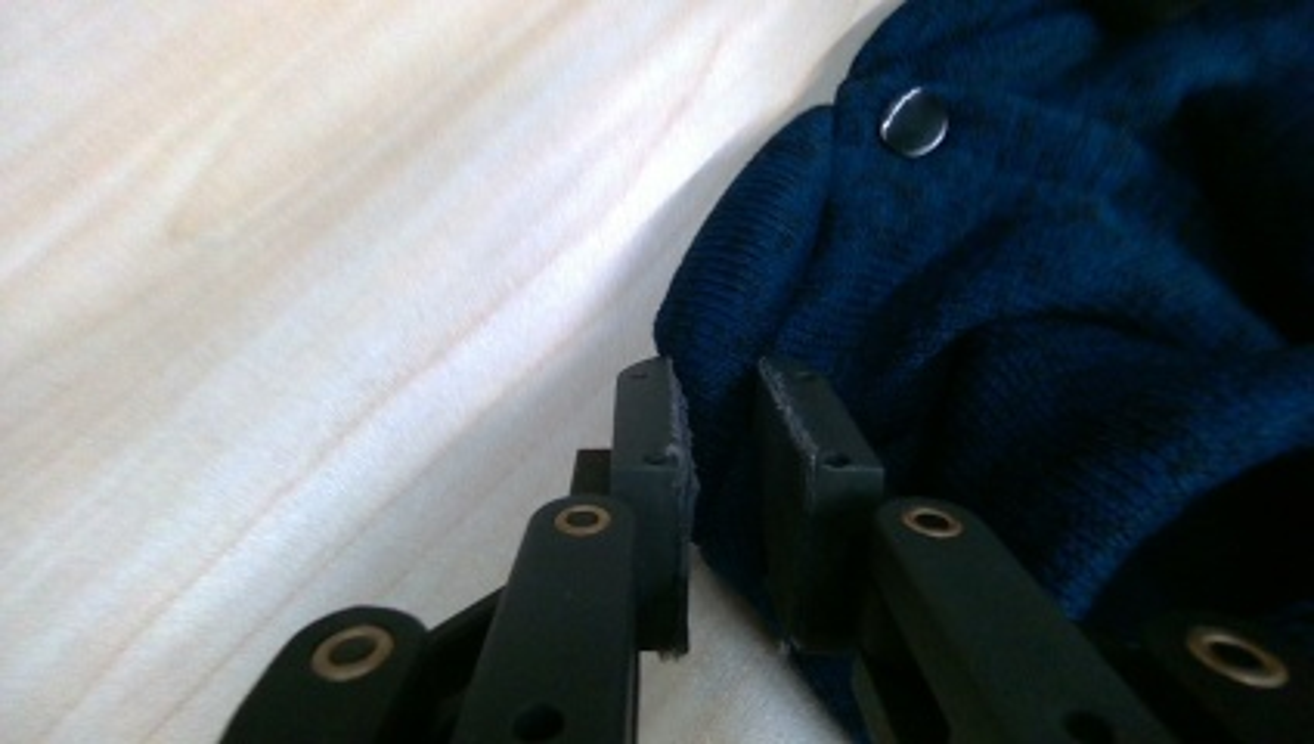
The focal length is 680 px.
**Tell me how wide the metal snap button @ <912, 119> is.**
1.2 cm

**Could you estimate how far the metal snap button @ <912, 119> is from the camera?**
11.9 cm

